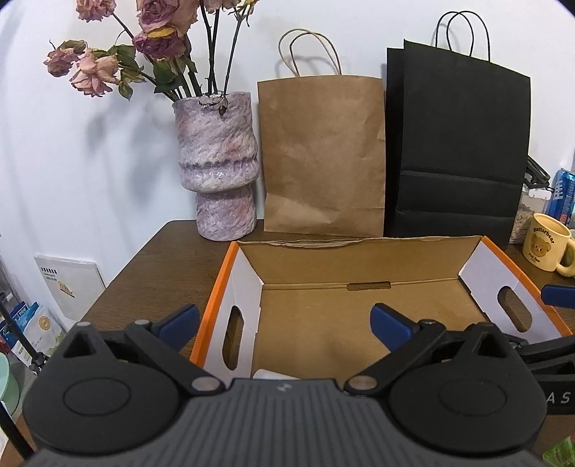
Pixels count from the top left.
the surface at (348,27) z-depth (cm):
35
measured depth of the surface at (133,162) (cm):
52
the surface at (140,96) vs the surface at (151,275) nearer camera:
surface at (151,275)
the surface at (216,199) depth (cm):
42
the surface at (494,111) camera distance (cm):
29
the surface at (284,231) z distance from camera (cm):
47
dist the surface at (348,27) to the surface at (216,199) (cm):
38
